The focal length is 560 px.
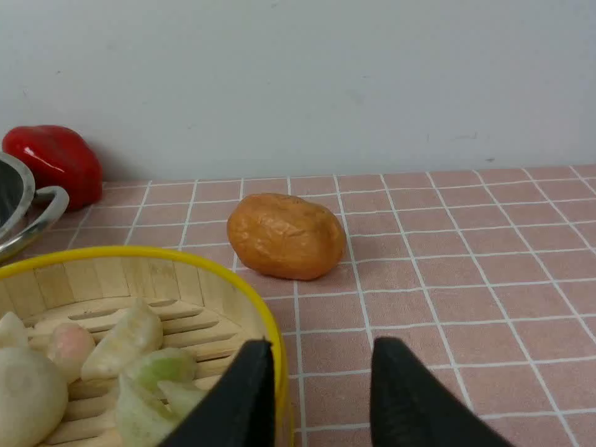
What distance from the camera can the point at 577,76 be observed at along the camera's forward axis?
1.790 feet

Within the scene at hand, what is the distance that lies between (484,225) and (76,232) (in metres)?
0.36

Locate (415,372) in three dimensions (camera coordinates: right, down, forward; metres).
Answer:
(0.020, 0.026, 0.097)

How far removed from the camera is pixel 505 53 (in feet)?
1.75

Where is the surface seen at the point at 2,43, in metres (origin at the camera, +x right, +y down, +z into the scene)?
(-0.278, -0.169, 0.538)

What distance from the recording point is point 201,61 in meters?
0.54

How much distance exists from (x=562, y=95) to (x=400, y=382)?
544 mm

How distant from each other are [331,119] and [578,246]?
10.12 inches

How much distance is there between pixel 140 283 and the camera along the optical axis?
1.275 ft

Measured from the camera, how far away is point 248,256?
41.7cm

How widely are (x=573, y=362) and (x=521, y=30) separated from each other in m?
0.32

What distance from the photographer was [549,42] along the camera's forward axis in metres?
0.53

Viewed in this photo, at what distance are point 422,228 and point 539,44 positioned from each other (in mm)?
211

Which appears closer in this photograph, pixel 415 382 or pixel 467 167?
pixel 415 382

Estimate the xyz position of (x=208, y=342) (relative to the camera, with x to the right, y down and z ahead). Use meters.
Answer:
(-0.055, 0.074, 0.349)

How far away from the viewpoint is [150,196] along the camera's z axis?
1.853 ft

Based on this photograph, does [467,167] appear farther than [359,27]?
Yes

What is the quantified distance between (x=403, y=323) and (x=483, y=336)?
5.3 cm

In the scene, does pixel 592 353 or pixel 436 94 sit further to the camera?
pixel 436 94

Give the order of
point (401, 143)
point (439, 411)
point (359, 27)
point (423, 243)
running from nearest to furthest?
point (439, 411) < point (423, 243) < point (359, 27) < point (401, 143)

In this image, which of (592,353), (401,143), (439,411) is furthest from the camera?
(401,143)

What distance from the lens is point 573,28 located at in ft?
1.71

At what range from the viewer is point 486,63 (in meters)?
0.54
